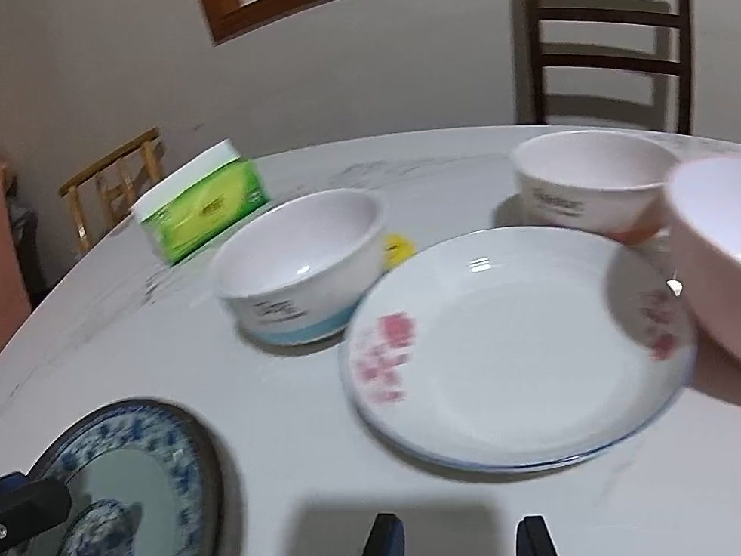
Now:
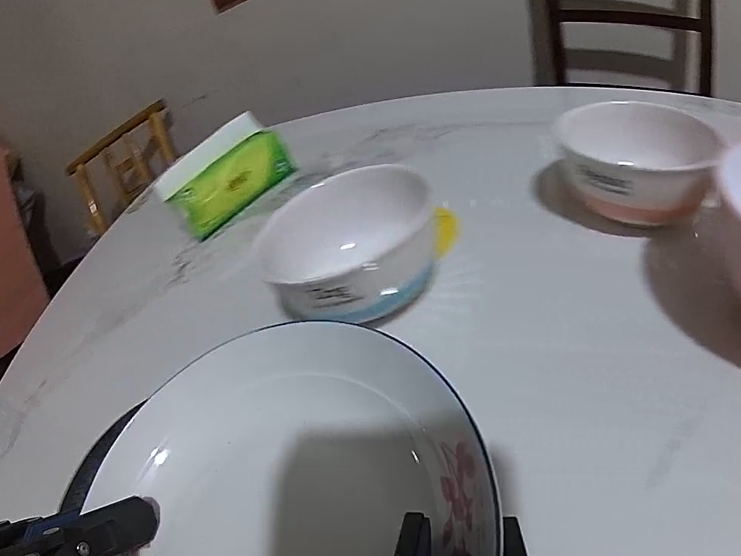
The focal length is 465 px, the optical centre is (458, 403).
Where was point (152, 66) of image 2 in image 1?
[148, 93]
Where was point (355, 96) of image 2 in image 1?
[340, 136]
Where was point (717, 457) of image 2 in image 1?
[671, 479]
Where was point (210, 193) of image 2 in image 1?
[184, 217]
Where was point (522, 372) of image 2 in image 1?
[465, 393]
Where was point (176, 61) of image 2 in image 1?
[171, 91]
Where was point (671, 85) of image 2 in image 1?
[649, 128]
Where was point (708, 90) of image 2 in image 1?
[685, 131]
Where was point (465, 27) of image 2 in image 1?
[450, 70]
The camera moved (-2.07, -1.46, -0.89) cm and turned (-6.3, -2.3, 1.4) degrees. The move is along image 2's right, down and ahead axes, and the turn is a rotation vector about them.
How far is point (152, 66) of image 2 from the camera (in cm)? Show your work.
Match in image 1: (148, 93)
Lens distortion: too large to triangulate
Estimated depth ≈ 90.9 cm
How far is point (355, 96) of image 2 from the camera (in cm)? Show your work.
Match in image 1: (340, 136)
Lens distortion: too large to triangulate
Estimated depth ≈ 99.9 cm
